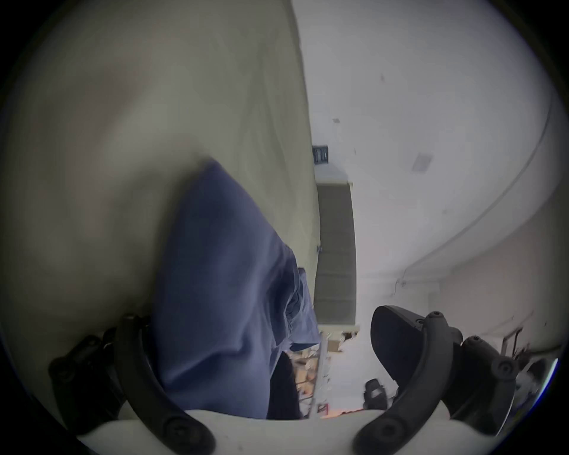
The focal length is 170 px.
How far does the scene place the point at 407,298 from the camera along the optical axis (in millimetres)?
3370

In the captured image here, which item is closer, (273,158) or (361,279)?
(273,158)

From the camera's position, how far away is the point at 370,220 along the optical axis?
1963 mm

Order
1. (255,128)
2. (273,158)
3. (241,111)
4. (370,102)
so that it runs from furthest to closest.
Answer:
(370,102), (273,158), (255,128), (241,111)

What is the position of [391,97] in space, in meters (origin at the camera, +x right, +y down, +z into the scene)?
(0.649, -0.795, 0.682)

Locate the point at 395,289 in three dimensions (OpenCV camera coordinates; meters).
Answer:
(2.830, 1.576, 3.523)

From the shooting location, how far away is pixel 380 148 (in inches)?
41.48

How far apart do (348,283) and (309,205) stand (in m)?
0.585

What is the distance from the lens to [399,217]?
5.870 feet

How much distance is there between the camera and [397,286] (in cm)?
354.1

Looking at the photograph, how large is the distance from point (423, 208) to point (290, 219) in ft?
6.616

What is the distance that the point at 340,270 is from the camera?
3.391ft

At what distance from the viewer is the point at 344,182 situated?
139.0 centimetres

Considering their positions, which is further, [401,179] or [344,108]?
[401,179]

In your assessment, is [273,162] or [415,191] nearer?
[273,162]

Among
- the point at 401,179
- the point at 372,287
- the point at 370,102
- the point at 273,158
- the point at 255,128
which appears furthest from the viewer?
the point at 372,287

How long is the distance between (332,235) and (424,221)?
1645 mm

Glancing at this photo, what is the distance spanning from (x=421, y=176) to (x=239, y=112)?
5.569 ft

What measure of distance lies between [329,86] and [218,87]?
3.378 ft

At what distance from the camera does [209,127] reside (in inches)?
3.23

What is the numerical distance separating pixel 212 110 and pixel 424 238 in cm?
308.6

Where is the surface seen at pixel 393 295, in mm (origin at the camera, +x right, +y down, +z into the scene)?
(2751, 1712, 3475)

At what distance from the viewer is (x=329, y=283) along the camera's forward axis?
100.3 centimetres
